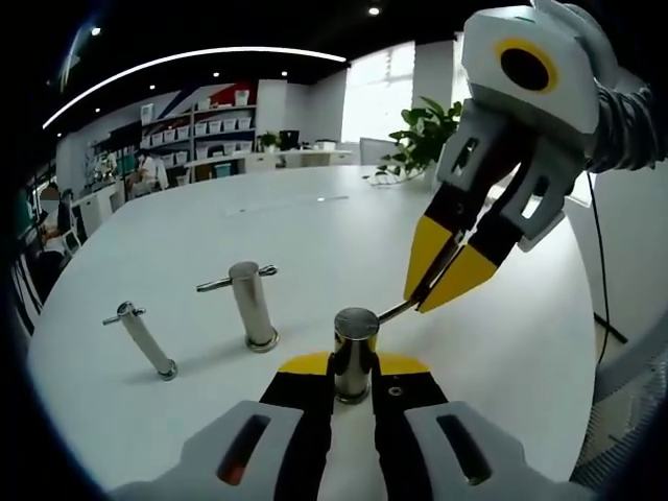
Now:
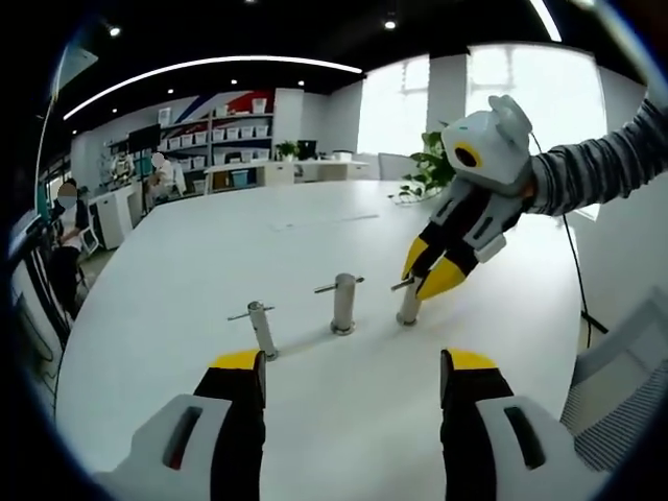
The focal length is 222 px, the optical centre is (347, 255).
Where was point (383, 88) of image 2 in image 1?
[367, 76]
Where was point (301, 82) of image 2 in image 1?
[284, 73]
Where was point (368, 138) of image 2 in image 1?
[352, 126]
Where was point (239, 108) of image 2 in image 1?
[222, 100]
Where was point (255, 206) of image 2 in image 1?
[216, 193]
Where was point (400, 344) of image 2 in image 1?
hidden
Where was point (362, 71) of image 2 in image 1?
[346, 60]
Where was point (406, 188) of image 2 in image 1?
[384, 168]
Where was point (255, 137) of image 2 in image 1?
[237, 129]
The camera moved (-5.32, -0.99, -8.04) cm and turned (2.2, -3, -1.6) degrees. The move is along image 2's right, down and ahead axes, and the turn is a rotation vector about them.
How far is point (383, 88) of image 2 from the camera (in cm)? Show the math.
Match in image 1: (367, 76)
Lens distortion: too large to triangulate
Depth ≈ 325.0 cm
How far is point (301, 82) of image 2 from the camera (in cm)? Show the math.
Match in image 1: (284, 73)
Lens distortion: too large to triangulate
Depth ≈ 435.3 cm
